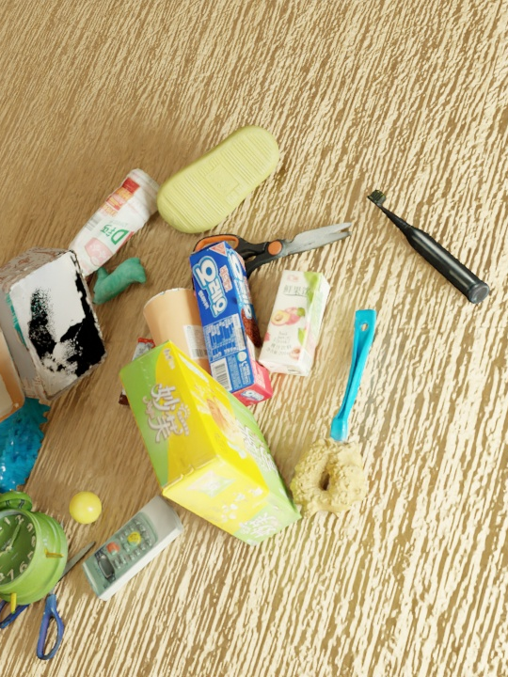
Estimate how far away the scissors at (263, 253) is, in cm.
111.8
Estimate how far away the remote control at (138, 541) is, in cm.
103.3
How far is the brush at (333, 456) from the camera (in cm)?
95.8
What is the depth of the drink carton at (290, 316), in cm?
103.4
